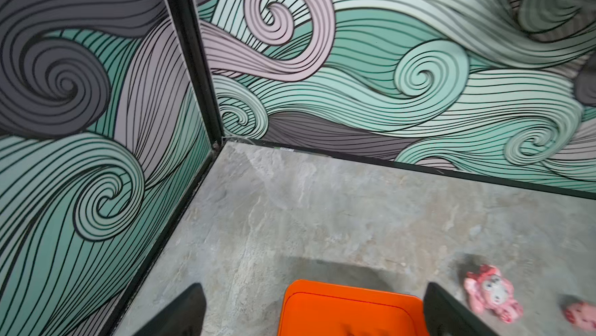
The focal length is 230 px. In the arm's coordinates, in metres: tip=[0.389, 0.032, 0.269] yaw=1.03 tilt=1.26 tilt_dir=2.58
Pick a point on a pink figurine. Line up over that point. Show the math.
Pink figurine: pixel (490, 289)
Going straight down, the gripper lands: below the image
Error right in the image ≈ 0.270 m
Error up in the image ≈ 0.077 m
Image right, in the arm's axes = (cos(yaw), sin(yaw)) = (cos(1.03), sin(1.03)) = (0.515, 0.857)
Image up, in the arm's axes = (-sin(yaw), cos(yaw)) = (-0.857, 0.515)
Move = error right * image right + error up * image up = 0.270 * (0.515, 0.857) + 0.077 * (-0.857, 0.515) = (0.073, 0.271) m
New position = tip + move = (0.389, 0.032) + (0.073, 0.271) = (0.462, 0.303) m
Length of the move = sqrt(0.073^2 + 0.271^2) = 0.281 m
Lined up to begin with (within 0.02 m)? 0.281 >= 0.02, so no
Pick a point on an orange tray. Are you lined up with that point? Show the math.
Orange tray: pixel (326, 313)
Going straight down, the gripper lands: below the image
Error right in the image ≈ 0.038 m
Error up in the image ≈ 0.057 m
Image right, in the arm's axes = (cos(yaw), sin(yaw)) = (cos(1.03), sin(1.03)) = (0.515, 0.857)
Image up, in the arm's axes = (-sin(yaw), cos(yaw)) = (-0.857, 0.515)
Move = error right * image right + error up * image up = 0.038 * (0.515, 0.857) + 0.057 * (-0.857, 0.515) = (-0.029, 0.062) m
New position = tip + move = (0.389, 0.032) + (-0.029, 0.062) = (0.360, 0.094) m
Length of the move = sqrt((-0.029)^2 + 0.062^2) = 0.068 m
Lined up (within 0.02 m)? 0.068 >= 0.02, so no
